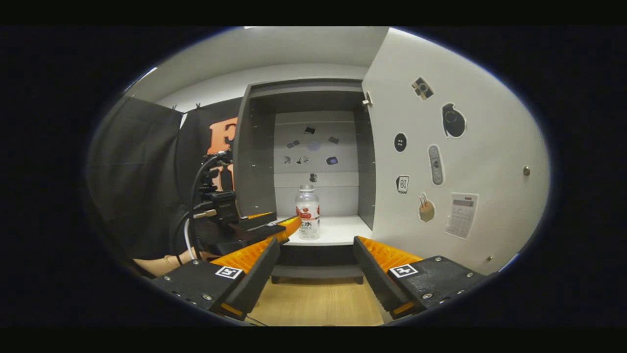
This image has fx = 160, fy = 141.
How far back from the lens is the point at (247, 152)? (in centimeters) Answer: 47.3 cm.
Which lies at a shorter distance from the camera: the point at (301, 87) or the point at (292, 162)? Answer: The point at (301, 87).
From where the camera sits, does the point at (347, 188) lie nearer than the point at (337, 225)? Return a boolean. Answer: False
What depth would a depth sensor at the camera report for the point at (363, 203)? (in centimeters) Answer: 64.2 cm.
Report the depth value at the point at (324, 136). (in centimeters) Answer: 76.3 cm.
